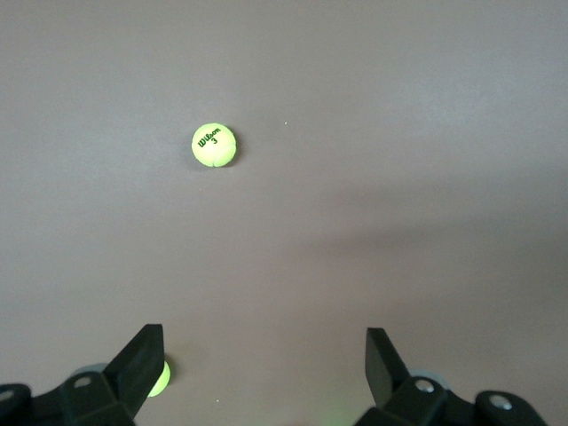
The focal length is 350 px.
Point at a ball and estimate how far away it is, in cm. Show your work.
Pixel: (214, 144)
Edges: (192, 145), (235, 145)
Apparent span = 235 − 192 = 43 px
Actual span ≈ 6.6 cm
Depth = focal length × actual span / apparent span = 350 × 6.6 / 43 = 53.7 cm
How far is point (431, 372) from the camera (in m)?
0.664
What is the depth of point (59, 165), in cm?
57.3
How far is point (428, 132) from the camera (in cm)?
59.3
